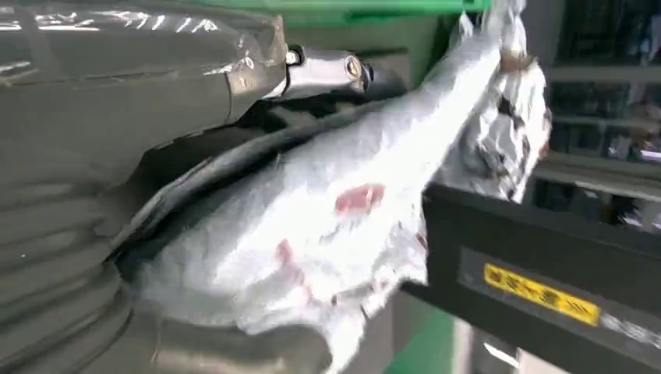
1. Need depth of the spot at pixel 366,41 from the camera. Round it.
33 cm
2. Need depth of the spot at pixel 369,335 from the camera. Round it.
44 cm
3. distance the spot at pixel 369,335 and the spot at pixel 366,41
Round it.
36 cm
